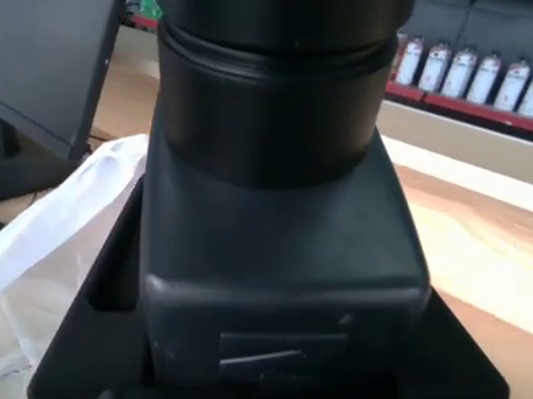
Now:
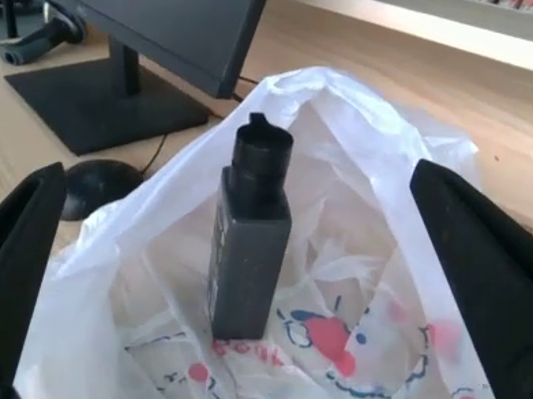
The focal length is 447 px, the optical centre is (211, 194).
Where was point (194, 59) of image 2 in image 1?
[49, 127]
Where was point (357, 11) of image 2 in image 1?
hidden
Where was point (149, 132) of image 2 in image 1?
[20, 191]
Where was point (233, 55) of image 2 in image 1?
[80, 124]
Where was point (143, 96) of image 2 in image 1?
[21, 156]
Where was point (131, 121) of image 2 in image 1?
[7, 180]
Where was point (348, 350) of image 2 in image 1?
hidden
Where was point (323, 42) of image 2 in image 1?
hidden
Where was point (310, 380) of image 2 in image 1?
hidden
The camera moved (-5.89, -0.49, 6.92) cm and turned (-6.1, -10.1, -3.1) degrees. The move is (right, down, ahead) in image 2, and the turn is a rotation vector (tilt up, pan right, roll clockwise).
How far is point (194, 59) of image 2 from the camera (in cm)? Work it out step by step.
In image 1: (49, 127)
Lens distortion: small
Without the rotation = (49, 127) rotated by (6.1, 10.1, 3.1) degrees = (136, 75)
Disparity in x = 136 - 194 = -58 px
Pixels from centre = 136 - 211 = -75 px
Depth = (focal length · move right - pixels from centre · move ahead) / disparity = (447 · (-5.89) - (-75) · 6.92) / (-58) = (-2632.83 - (-519)) / (-58) = -2113.83 / (-58) = 36.4 cm
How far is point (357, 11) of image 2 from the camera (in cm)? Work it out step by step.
In image 1: hidden, so can't triangulate
Depth by eye ≈ 40.1 cm
